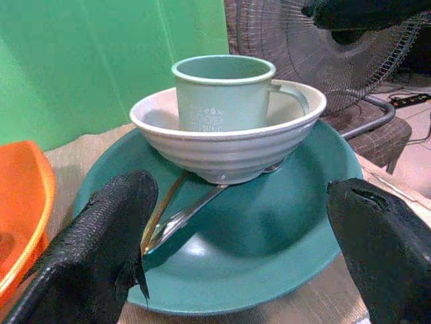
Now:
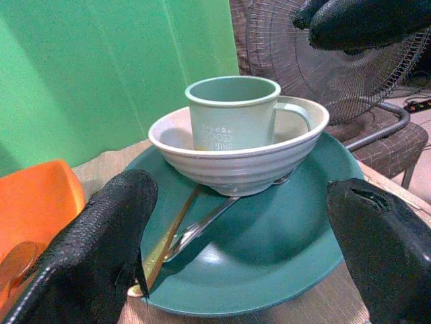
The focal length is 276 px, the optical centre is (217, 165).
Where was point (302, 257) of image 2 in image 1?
[295, 250]
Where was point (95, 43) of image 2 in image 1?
[72, 12]
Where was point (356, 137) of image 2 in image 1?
[343, 129]
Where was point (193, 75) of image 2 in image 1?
[180, 53]
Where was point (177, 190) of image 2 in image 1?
[160, 176]
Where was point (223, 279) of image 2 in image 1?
[209, 273]
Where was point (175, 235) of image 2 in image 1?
[157, 225]
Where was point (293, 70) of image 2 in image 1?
[284, 58]
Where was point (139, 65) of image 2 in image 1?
[121, 40]
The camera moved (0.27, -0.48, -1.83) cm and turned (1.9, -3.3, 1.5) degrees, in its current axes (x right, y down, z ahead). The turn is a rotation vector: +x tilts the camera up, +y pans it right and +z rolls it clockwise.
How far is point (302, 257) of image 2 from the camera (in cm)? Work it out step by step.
In image 1: (295, 250)
Lens distortion: small
Corrected for the turn = (295, 250) rotated by (-1.9, 3.3, -1.5) degrees = (316, 259)
Shift in x = 316 - 302 = 14 px
Pixels from centre = 316 - 217 = 99 px
Depth = (focal length · move right - pixels from centre · move ahead) / shift = (276 · 0.27 - 99 · (-1.83)) / 14 = (74.52 - (-181.17)) / 14 = 255.69 / 14 = 18.3 cm
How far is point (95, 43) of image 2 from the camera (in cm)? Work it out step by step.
In image 1: (72, 12)
Lens distortion: small
Corrected for the turn = (72, 12) rotated by (-1.9, 3.3, -1.5) degrees = (90, 31)
Shift in y = 31 - 43 = -12 px
Pixels from centre = 31 - 165 = -134 px
Depth = (focal length · move down - pixels from centre · move ahead) / shift = (276 · (-0.48) - (-134) · (-1.83)) / (-12) = (-132.48 - 245.22) / (-12) = -377.7 / (-12) = 31.5 cm
